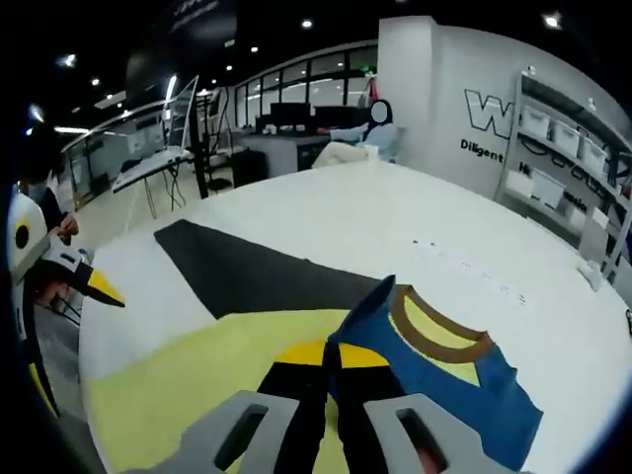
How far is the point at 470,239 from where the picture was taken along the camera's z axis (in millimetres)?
371

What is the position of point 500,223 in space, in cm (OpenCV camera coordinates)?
(51.3, -6.8, 46.1)

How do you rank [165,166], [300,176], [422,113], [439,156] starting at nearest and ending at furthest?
[165,166]
[300,176]
[422,113]
[439,156]

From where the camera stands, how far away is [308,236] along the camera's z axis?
0.35 meters

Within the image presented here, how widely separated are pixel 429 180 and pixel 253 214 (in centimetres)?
67.2

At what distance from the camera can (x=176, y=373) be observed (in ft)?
0.45

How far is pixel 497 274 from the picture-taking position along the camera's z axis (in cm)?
27.9

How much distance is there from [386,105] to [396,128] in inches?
11.39

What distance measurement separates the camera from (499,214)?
524 millimetres

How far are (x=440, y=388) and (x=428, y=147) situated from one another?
2.53 m

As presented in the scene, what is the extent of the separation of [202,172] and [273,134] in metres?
1.81

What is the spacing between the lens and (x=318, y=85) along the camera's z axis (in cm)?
325.6

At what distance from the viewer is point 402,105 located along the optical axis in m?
1.86

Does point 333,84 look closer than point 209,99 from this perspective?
No

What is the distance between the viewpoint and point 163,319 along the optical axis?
0.19 m

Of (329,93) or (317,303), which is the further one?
(329,93)

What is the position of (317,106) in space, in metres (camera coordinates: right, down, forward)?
(-0.177, -2.541, 3.167)
